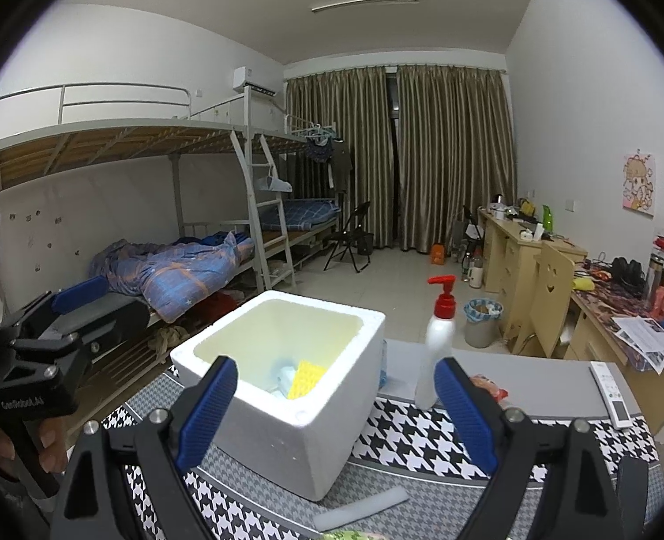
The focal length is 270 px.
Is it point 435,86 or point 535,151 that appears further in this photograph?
point 435,86

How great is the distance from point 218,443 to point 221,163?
316.2 cm

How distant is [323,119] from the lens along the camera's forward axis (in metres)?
3.578

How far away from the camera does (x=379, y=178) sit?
3598 millimetres

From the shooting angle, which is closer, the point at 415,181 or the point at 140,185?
the point at 140,185

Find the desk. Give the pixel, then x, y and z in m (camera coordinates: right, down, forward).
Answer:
(423, 430), at (0.125, 0.217, 0.306)

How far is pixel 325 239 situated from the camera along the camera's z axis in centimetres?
348.1

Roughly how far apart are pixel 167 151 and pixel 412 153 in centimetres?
294.1

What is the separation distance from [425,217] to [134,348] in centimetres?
354.9

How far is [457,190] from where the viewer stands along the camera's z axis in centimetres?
325.5

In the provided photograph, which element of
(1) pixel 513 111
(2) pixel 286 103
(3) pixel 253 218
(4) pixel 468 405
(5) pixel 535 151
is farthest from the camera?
(2) pixel 286 103

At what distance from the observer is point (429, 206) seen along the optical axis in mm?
3426

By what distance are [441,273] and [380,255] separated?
3.012ft

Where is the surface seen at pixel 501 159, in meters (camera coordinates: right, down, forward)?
(2.228, -1.504, 2.860)

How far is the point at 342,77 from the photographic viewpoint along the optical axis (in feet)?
10.693

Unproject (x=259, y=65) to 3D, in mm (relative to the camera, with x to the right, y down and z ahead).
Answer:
(-1056, -2981, 2997)

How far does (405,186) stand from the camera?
137.30 inches

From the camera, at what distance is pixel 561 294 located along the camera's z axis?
0.754 m
